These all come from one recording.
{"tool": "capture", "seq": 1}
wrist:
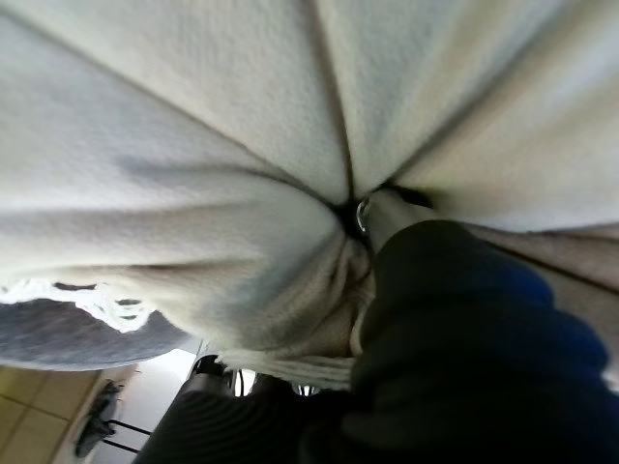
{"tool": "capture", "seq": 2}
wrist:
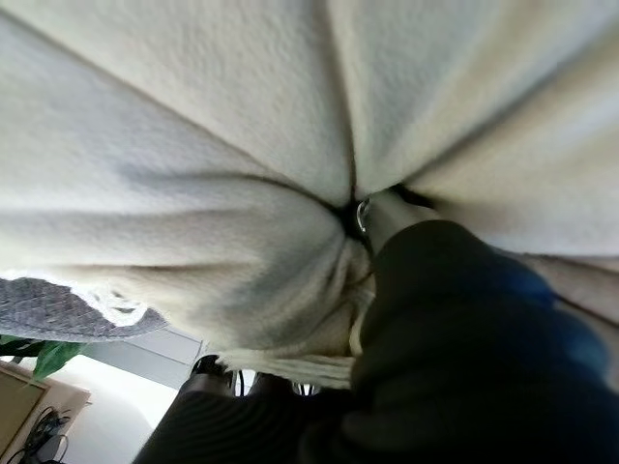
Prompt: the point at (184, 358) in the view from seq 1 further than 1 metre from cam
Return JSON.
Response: {"estimate": true}

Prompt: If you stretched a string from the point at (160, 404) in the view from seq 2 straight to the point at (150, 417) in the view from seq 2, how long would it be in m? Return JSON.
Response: {"estimate_m": 0.05}

